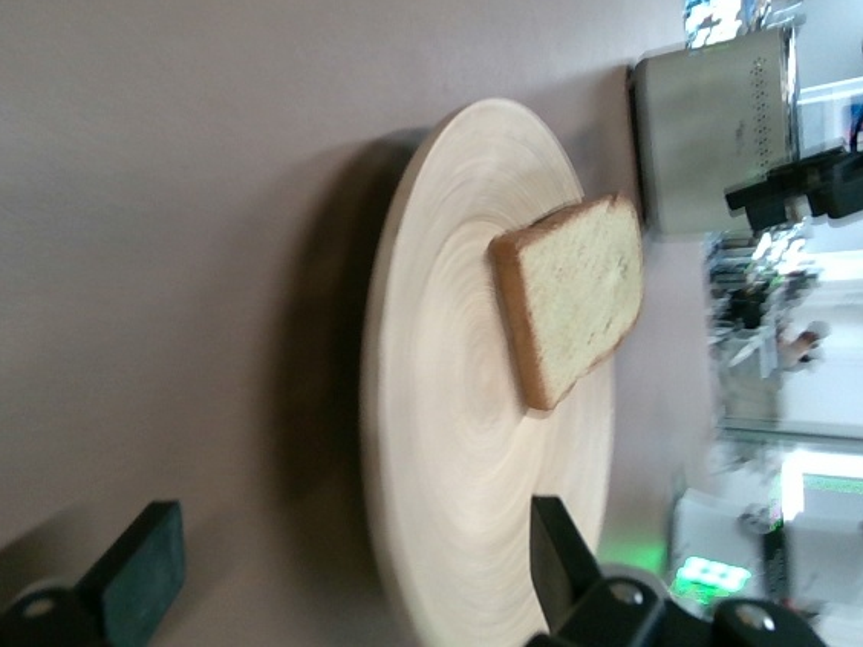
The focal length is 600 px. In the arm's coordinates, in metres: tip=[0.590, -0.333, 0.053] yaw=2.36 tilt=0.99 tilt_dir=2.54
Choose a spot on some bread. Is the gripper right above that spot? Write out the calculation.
Bread: at (569, 268)
Going straight down, the gripper lands at: (225, 482)
Gap right in the picture ≈ 0.227 m
Gap up in the picture ≈ 0.084 m
Picture right, in the arm's axes = (cos(yaw), sin(yaw)) = (cos(2.36), sin(2.36)) = (-0.710, 0.704)
Picture up, in the arm's axes = (-sin(yaw), cos(yaw)) = (-0.704, -0.710)
Move = gap right × picture right + gap up × picture up = 0.227 × (-0.710, 0.704) + 0.084 × (-0.704, -0.710) = (-0.220, 0.100) m
Goal = tip + move = (0.590, -0.333) + (-0.220, 0.100) = (0.370, -0.233) m
Distance to move = √((-0.220)² + 0.100²) = 0.242 m
Lined up (within 0.02 m)? 0.242 ≥ 0.02, so no
